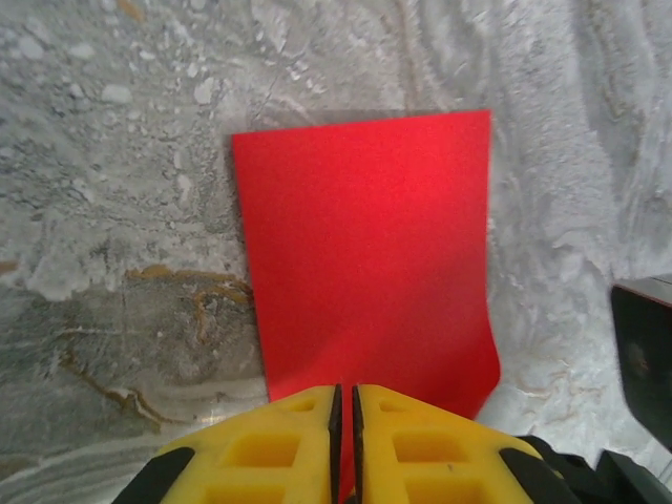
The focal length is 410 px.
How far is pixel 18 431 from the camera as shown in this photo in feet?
0.234

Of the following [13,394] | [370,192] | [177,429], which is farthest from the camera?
[370,192]

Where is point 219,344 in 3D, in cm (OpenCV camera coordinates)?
(-2.7, 2.1, 9.3)

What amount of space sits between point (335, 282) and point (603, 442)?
31.3cm

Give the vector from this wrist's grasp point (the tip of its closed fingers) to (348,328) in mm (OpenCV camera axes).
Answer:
(1, -14, 23)

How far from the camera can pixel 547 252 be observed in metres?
0.185

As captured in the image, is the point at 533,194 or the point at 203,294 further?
the point at 533,194

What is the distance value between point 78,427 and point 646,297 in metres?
0.137

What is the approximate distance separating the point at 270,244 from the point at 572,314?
0.190 m

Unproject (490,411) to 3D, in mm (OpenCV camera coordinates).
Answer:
(67, 70, 182)

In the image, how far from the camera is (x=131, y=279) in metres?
0.078

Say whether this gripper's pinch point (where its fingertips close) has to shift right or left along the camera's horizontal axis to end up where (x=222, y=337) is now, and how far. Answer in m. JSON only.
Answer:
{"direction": "left", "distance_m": 0.028}

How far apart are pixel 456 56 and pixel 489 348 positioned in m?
0.113

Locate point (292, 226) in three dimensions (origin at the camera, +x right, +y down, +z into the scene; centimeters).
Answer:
(-1.2, -0.6, 9.8)

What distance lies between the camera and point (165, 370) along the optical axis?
0.281ft

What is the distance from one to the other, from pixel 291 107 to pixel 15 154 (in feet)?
0.170

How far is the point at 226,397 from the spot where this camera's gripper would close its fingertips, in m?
0.029

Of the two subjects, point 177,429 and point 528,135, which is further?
point 528,135

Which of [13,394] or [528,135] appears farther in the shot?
[528,135]

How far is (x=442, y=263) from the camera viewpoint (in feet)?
0.453

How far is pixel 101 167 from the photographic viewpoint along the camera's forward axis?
0.071 metres

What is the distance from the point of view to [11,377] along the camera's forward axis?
69mm

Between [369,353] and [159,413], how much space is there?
6.0 centimetres

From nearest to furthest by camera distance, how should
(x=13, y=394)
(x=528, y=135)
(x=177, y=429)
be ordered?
(x=13, y=394)
(x=177, y=429)
(x=528, y=135)

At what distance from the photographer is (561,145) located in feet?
0.570

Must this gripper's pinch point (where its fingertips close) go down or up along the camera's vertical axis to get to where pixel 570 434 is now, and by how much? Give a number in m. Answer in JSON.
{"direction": "down", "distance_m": 0.080}

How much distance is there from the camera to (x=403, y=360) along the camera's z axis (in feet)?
0.442
